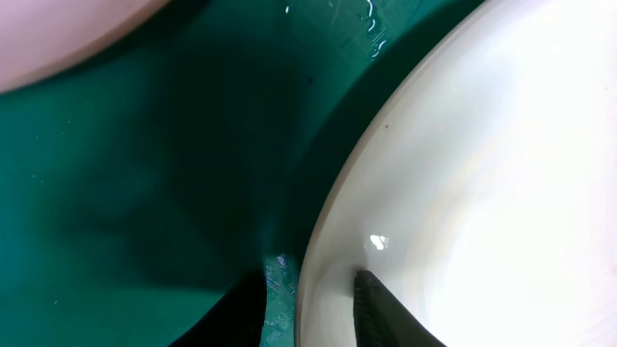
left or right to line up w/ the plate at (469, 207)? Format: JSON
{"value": "right"}
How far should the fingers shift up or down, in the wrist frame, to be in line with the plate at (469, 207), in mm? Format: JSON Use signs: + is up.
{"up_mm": 22}
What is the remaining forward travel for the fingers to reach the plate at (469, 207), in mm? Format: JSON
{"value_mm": 9}
